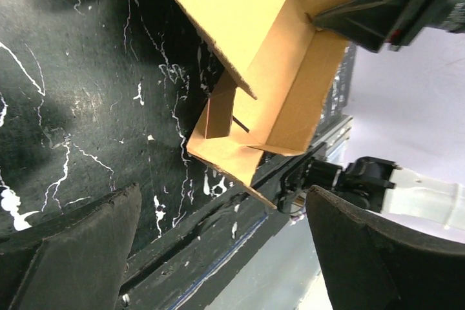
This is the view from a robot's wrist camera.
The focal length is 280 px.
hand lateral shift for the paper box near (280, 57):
Right by 63 mm
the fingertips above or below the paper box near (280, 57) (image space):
Below
